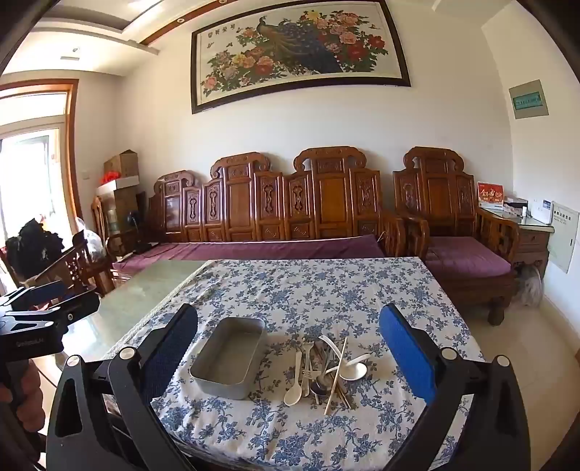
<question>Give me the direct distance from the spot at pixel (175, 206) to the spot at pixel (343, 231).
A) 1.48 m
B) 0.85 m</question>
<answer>A) 1.48 m</answer>
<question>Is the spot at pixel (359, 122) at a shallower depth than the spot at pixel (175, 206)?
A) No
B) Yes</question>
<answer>B) Yes</answer>
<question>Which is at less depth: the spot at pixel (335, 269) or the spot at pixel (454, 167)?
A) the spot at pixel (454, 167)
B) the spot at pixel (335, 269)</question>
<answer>B) the spot at pixel (335, 269)</answer>
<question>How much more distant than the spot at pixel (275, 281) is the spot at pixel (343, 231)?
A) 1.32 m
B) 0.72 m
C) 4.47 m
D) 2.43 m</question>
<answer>B) 0.72 m</answer>
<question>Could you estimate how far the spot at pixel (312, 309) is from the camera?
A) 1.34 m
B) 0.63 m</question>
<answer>B) 0.63 m</answer>
